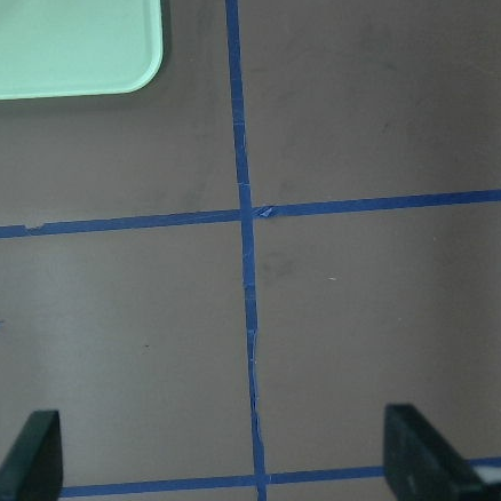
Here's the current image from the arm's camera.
<question>Please report the distance between the fingertips and the light-green tray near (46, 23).</question>
<answer>38.0 centimetres</answer>
